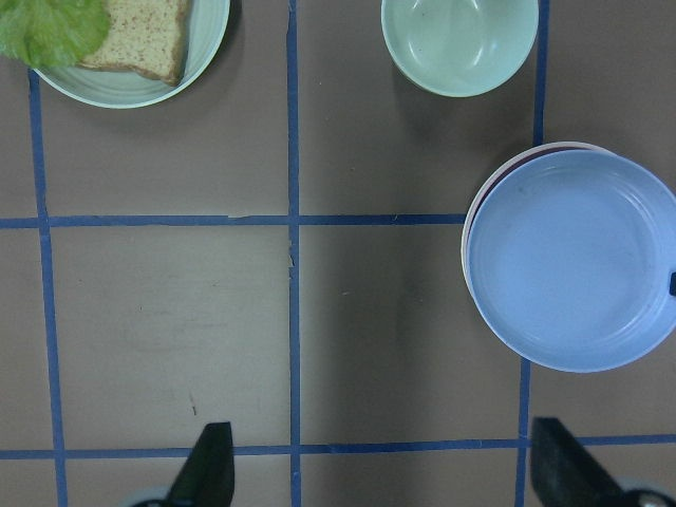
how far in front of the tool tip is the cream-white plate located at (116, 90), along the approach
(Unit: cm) Around 31.3 cm to go.
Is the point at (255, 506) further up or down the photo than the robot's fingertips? In the photo, the point at (255, 506) appears further down.
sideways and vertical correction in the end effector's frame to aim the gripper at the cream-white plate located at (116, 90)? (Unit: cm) It's 22.1 cm left and 17.9 cm up in the gripper's frame.
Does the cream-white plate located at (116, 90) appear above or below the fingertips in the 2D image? In the 2D image, the cream-white plate located at (116, 90) is above the fingertips.
